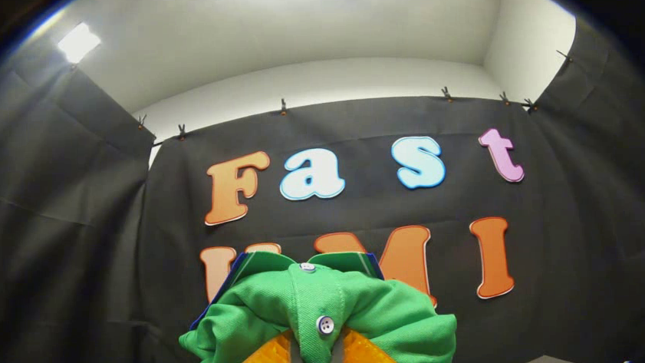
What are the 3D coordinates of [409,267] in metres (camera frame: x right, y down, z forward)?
(0.277, 0.297, 0.707)

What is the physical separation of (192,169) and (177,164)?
0.101 meters

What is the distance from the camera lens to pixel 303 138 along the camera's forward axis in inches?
44.19

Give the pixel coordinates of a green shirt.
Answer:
[356,308]

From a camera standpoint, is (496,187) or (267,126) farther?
(267,126)

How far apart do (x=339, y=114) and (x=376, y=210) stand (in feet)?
1.947

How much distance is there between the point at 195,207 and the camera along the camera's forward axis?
992mm

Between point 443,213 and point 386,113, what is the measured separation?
1.986 ft

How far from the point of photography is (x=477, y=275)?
2.164 feet

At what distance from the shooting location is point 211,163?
3.692 feet

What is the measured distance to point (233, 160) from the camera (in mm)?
1109

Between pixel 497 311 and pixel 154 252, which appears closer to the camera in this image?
pixel 497 311

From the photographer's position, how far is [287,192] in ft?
3.127

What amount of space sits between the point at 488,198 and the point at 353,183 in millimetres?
529

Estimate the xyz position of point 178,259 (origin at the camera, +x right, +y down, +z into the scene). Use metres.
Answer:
(-0.596, 0.339, 0.863)

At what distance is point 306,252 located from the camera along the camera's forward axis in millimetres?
791

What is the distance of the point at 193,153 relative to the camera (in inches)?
46.77

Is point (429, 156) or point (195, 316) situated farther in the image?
point (429, 156)
